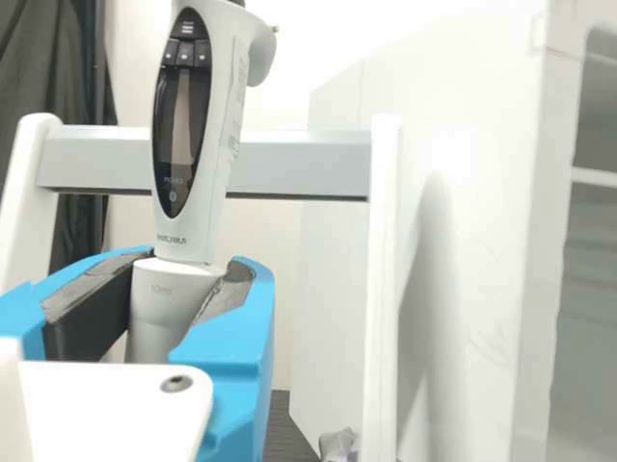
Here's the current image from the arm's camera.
The spot at pixel [394, 54] vs the spot at pixel [185, 59]: is the first one farther from the camera? Answer: Yes
The spot at pixel [377, 295] vs the spot at pixel [27, 171]: is the first one farther from the camera? Answer: No
The spot at pixel [370, 336] vs the spot at pixel [95, 228]: is the first one farther from the camera? Answer: No
how far is it the spot at pixel [377, 295] to the spot at pixel [185, 59]
In centimeters, please. Just the number. Answer: 19.8
please estimate depth for the spot at pixel [374, 415]
In centimeters, please. Just the number. Answer: 25.8
Judging from the image, how far is the spot at pixel [374, 415] from the spot at pixel [27, 171] (centimeters)? Just the number. Answer: 30.4
